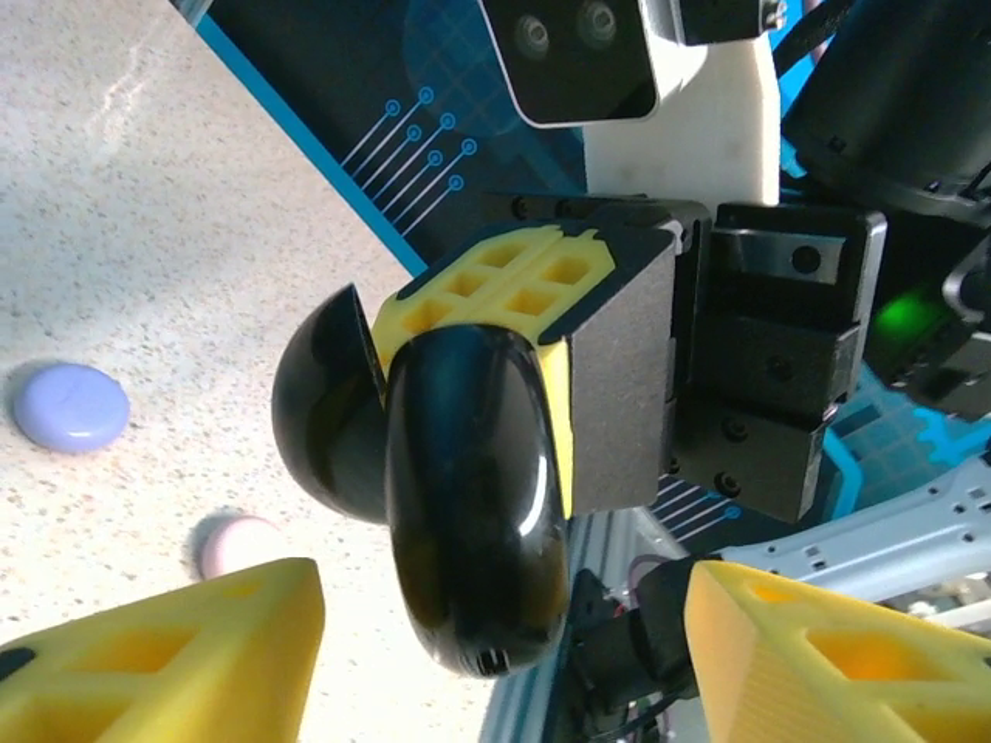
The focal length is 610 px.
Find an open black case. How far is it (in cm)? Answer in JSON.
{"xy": [465, 496], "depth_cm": 6.1}
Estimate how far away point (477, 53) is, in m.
0.637
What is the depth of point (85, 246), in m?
0.380
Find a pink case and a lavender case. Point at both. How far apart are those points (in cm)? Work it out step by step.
Pink case: at (233, 542), depth ≈ 32.1 cm
Lavender case: at (70, 407), depth ≈ 29.5 cm
Gap across the image ≈ 10.2 cm
Depth gap = 32.1 − 29.5 = 2.6 cm
Total distance = √(gap across the image² + depth gap²) = √(10.2² + 2.6²) = 10.5 cm
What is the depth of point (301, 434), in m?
0.081
